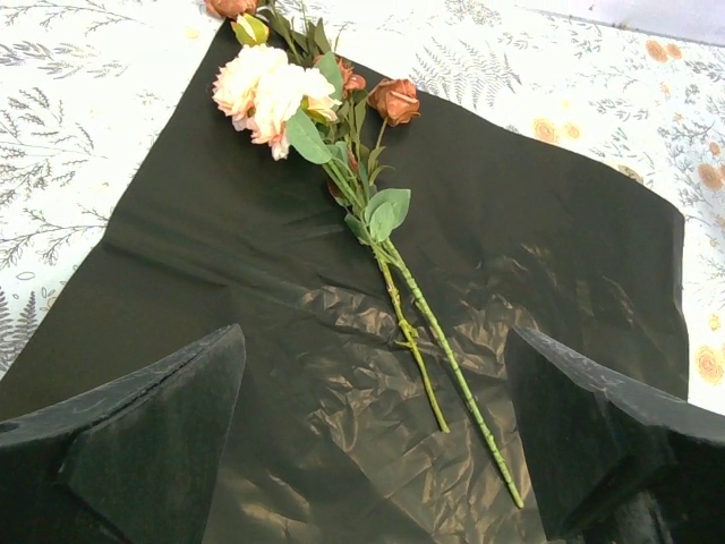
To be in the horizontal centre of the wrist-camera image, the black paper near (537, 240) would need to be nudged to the left.
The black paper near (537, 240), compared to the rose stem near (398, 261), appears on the right side in the image.
